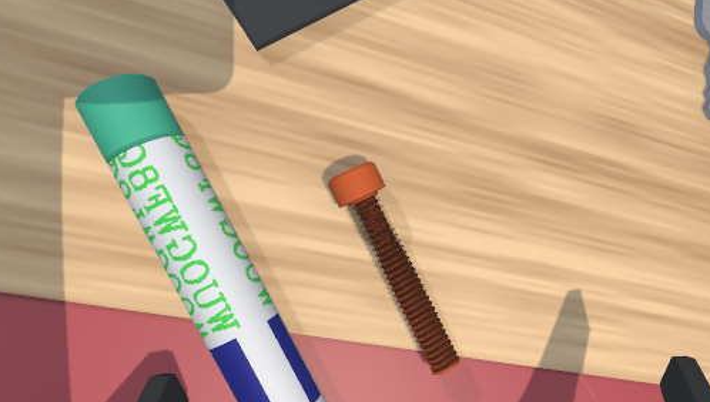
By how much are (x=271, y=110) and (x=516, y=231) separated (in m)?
0.072

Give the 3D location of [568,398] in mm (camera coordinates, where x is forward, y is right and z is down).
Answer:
(146, 60, 56)

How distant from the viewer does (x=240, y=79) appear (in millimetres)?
140

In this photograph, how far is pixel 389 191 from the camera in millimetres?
143

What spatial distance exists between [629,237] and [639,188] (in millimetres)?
15

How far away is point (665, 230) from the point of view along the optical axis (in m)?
0.156

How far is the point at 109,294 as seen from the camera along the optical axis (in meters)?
0.130

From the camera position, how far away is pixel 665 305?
0.153m

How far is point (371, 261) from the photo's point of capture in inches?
5.51

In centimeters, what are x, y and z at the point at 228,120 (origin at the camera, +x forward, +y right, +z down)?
(13.8, -2.9, -1.9)

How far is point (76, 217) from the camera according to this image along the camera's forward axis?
131 millimetres

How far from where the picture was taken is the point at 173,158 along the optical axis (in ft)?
0.396

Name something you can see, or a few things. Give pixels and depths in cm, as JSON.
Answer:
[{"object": "marker", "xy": [237, 320], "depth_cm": 11.8}, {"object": "bolt", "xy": [395, 264], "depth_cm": 13.2}]
